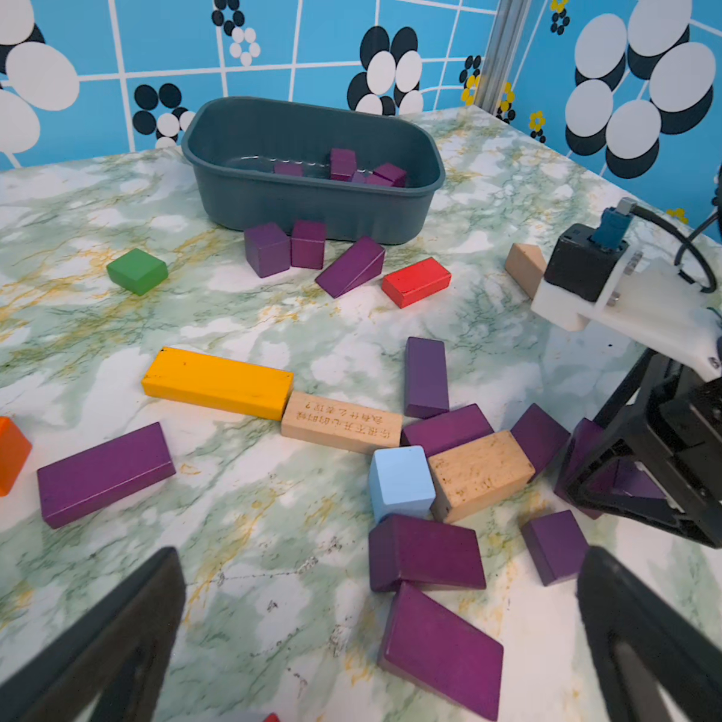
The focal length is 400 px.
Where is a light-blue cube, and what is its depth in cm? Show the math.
Location: (399, 470)
Edges: (369, 486), (432, 480)
Span in the image = √((432 − 369)² + (486 − 480)²) = 63 px
Actual span ≈ 3.5 cm
Depth = focal length × actual span ÷ span in the image = 400 × 3.5 ÷ 63 = 22.2 cm
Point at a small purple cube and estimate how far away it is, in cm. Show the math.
Location: (555, 543)
Edges: (531, 557), (583, 536)
Span in the image = √((583 − 531)² + (557 − 536)²) = 56 px
Actual span ≈ 3.2 cm
Depth = focal length × actual span ÷ span in the image = 400 × 3.2 ÷ 56 = 22.9 cm
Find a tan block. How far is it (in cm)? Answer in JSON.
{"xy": [483, 470], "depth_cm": 23.6}
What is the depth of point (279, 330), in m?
0.32
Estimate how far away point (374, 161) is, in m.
0.50
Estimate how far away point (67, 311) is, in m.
0.30
